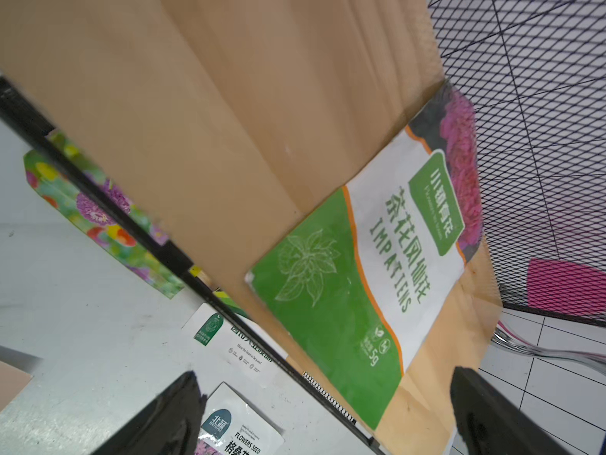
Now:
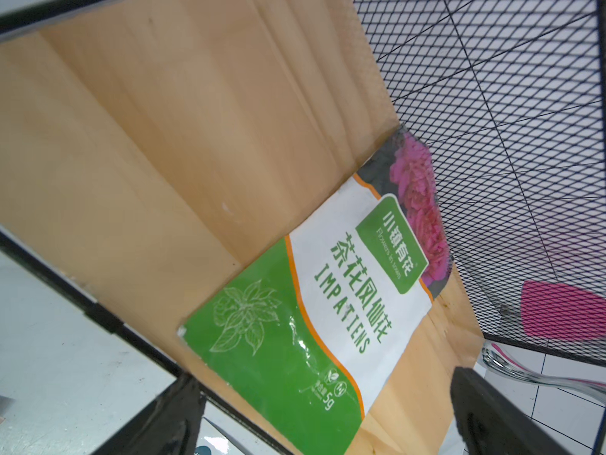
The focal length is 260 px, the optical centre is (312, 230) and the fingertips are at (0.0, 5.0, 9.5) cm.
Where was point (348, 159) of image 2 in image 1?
[398, 111]
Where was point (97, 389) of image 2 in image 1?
[122, 350]
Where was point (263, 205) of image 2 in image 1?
[327, 150]
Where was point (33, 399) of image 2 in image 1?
[59, 360]
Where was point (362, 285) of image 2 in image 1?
[410, 243]
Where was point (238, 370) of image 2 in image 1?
[299, 320]
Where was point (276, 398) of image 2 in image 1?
[329, 351]
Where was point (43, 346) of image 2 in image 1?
[69, 306]
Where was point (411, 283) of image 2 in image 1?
[449, 246]
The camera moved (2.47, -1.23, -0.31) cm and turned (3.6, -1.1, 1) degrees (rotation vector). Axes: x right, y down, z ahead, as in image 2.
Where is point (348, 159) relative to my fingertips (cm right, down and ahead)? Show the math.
Same point in image 1: (398, 111)
Lens distortion: small
With the camera's turn undone = (398, 111) rotated by (-3.6, 1.1, -1) degrees = (399, 128)
Disparity in x = 399 - 348 = 51 px
Pixels from centre = 399 - 312 = 87 px
Depth = (focal length * move right - pixels from centre * move ahead) / disparity = (260 * 2.47 - 87 * (-0.31)) / 51 = (642.2 - (-26.97)) / 51 = 669.17 / 51 = 13.1 cm
Right of the camera ≈ 1.8 cm
Down from the camera ≈ -3.4 cm
Offset = (right, down, depth) - fingertips = (1.8, -3.4, 13.1) - (0.0, 5.0, 9.5) = (1.8, -8.4, 3.6) cm
Would closing now pinch that exact spot? no
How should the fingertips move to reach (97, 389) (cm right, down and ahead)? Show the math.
Same point in image 1: (122, 350)
Lens distortion: small
With the camera's turn undone = (122, 350) rotated by (-3.6, 1.1, -1) degrees = (126, 372)
Disparity in x = 126 - 97 = 29 px
Pixels from centre = 126 - 312 = -186 px
Depth = (focal length * move right - pixels from centre * move ahead) / disparity = (260 * 2.47 - (-186) * (-0.31)) / 29 = (642.2 - 57.66) / 29 = 584.54 / 29 = 20.2 cm
Right of the camera ≈ -16.8 cm
Down from the camera ≈ 11.6 cm
Offset = (right, down, depth) - fingertips = (-16.8, 11.6, 20.2) - (0.0, 5.0, 9.5) = (-16.8, 6.6, 10.7) cm
Would closing now pinch that exact spot? no
